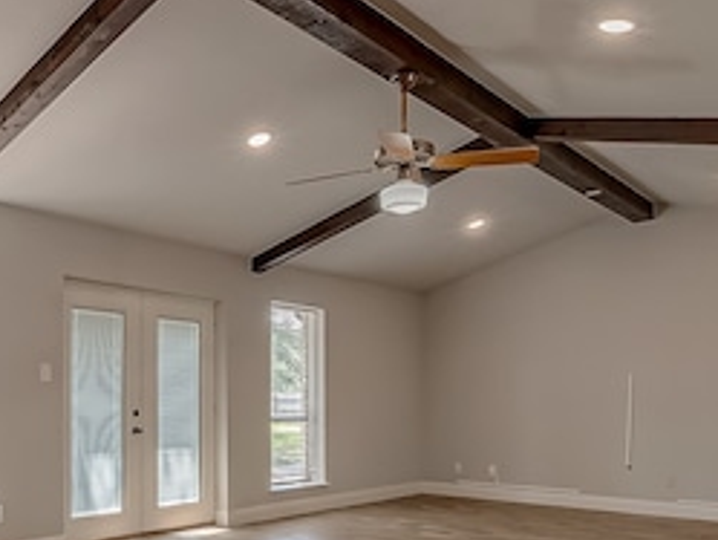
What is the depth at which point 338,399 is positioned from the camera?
339 inches

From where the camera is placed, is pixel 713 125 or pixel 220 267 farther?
pixel 220 267

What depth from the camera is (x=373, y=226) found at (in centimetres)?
754

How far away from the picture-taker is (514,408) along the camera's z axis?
30.9 ft

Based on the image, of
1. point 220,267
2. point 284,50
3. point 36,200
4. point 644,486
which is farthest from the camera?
point 644,486

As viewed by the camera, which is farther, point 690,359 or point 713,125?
point 690,359

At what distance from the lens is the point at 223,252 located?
24.0 feet

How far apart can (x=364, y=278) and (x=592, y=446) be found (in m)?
2.97

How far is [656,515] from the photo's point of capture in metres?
8.44

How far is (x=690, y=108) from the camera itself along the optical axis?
5.43m

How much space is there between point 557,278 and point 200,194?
472 cm

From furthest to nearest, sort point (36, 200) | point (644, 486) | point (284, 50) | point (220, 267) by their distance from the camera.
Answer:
point (644, 486) > point (220, 267) > point (36, 200) > point (284, 50)

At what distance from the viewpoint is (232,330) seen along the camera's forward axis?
7320 mm

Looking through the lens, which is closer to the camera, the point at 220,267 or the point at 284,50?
the point at 284,50

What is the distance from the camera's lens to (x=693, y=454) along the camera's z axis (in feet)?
27.8

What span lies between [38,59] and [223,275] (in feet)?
11.8

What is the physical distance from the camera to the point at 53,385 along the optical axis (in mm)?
5476

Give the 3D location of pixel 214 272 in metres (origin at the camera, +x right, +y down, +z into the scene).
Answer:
(-1.34, 0.04, 7.19)

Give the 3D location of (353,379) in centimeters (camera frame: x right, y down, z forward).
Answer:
(-11, 124, 887)

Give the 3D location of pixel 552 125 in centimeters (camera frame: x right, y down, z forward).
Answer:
(117, -88, 585)

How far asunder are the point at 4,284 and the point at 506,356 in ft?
19.8

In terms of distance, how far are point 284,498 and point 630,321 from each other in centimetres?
396

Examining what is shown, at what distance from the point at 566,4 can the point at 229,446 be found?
456 centimetres
